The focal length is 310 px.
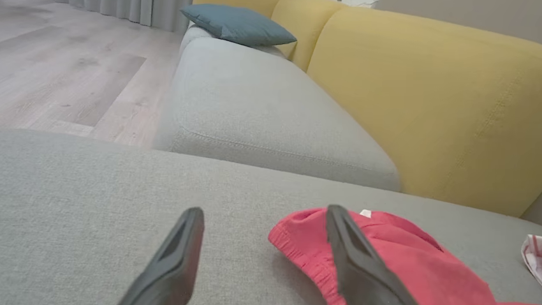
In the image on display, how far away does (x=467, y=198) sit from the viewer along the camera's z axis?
0.70 meters

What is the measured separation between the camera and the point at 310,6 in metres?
1.82

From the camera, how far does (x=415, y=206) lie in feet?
1.60

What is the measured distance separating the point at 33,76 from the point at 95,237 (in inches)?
61.32

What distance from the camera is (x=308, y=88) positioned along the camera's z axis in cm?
113.3

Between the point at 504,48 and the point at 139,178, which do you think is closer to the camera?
the point at 139,178

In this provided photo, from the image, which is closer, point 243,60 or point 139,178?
point 139,178

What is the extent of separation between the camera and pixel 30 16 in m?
2.33

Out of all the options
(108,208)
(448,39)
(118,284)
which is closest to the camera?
(118,284)

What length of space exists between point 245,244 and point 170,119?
43.3cm

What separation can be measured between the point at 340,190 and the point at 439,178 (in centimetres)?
36.9

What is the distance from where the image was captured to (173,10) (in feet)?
11.16

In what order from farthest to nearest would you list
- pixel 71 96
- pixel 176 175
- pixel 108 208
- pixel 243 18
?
1. pixel 243 18
2. pixel 71 96
3. pixel 176 175
4. pixel 108 208

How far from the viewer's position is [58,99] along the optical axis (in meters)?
1.29

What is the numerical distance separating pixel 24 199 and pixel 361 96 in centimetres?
99.1

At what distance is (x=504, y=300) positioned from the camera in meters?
0.32

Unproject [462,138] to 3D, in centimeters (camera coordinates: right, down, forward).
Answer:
(40.4, -3.0, 66.7)

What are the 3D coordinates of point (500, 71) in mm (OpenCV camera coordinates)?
(455, -160, 635)

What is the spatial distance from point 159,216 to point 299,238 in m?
0.14

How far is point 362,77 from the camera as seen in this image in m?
1.11

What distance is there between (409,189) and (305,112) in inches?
12.44

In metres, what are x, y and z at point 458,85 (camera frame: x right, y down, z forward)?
(0.410, -0.145, 0.705)

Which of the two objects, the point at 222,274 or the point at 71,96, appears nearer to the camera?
the point at 222,274
